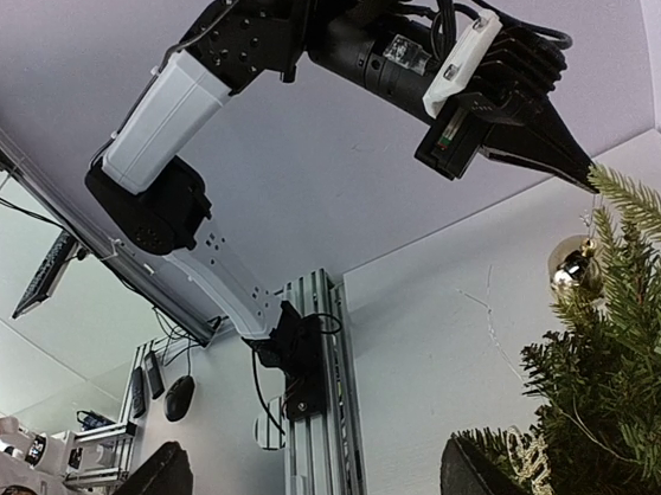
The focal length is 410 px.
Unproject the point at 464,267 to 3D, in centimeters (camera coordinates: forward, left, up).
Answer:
(65.9, -22.5, -3.2)

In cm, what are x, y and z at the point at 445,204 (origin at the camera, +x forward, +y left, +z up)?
(71.2, -20.8, 7.8)

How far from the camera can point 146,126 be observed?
1.004 feet

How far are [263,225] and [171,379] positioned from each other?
43.4 centimetres

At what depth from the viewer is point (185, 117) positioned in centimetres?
29.5

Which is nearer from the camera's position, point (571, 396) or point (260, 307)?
point (571, 396)

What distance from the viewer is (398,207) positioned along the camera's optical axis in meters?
0.71

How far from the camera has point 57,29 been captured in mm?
446

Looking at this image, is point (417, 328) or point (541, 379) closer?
point (541, 379)

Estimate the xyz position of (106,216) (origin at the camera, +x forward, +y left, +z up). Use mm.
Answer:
(670, 411, 60)

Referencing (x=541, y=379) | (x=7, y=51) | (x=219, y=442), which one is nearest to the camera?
(x=541, y=379)

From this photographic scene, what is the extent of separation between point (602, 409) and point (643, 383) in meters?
0.03

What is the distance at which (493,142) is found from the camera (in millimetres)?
201

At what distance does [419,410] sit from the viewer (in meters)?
0.53

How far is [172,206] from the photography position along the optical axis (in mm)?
402

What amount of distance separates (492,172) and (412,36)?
0.51 m

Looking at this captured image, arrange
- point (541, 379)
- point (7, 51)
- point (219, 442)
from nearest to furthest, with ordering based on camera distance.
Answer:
1. point (541, 379)
2. point (7, 51)
3. point (219, 442)

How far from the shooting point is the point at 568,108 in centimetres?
59.2

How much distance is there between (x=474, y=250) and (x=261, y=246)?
38.3 centimetres

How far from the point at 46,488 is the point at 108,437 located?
0.719ft

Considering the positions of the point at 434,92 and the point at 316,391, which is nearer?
the point at 434,92

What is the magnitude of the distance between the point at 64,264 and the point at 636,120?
45.70 inches

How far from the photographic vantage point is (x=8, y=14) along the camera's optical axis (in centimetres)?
41.0
